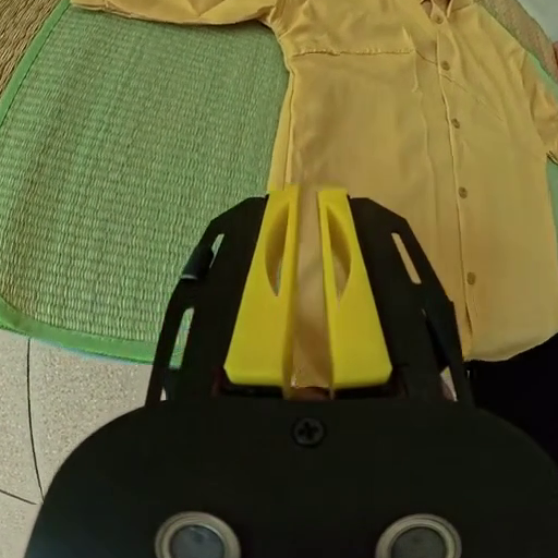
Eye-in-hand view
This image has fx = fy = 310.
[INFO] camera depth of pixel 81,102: 9.0 inches
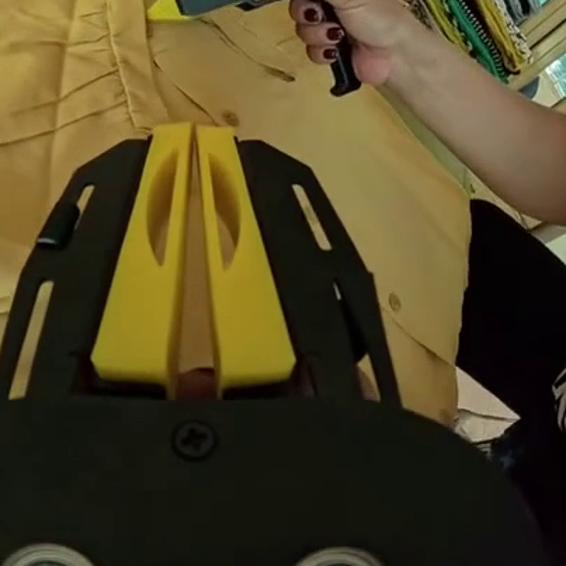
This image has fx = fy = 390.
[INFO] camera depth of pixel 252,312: 3.1 inches
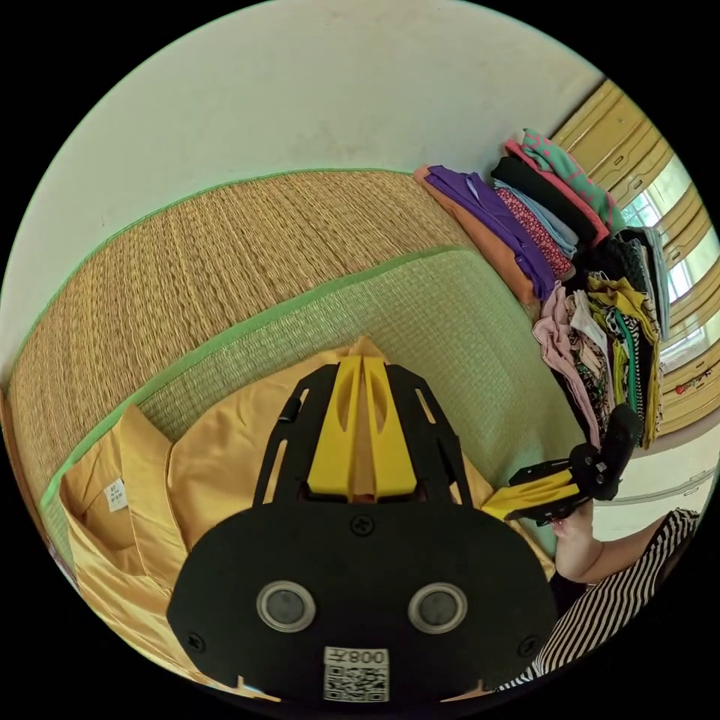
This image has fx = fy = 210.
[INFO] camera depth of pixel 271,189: 11.1 inches
